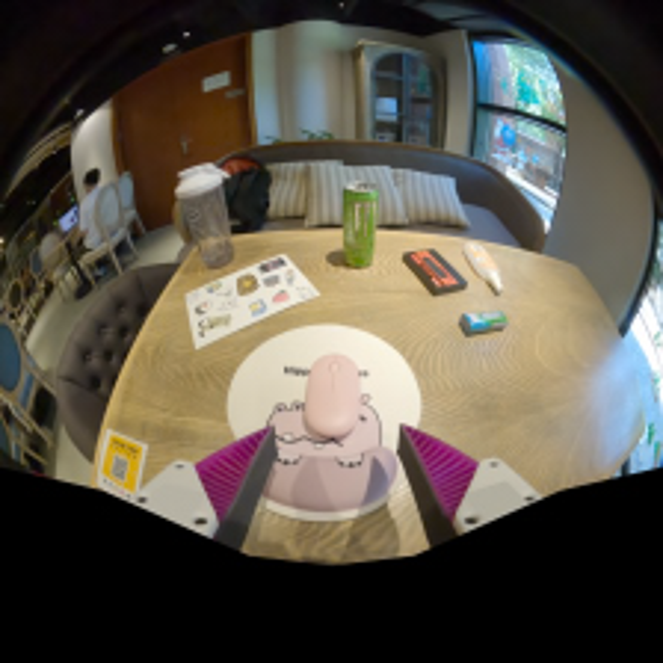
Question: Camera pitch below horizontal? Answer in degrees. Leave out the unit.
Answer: 49

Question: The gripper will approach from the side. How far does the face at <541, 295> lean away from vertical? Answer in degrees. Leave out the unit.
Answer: 90

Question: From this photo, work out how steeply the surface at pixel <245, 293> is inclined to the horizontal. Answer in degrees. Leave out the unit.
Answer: 1

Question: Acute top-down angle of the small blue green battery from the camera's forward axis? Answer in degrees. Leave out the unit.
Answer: 90

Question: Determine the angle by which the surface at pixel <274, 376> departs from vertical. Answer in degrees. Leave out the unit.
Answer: 89

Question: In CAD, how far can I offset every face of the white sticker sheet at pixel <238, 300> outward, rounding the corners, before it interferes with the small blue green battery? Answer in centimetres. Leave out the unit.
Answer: 23

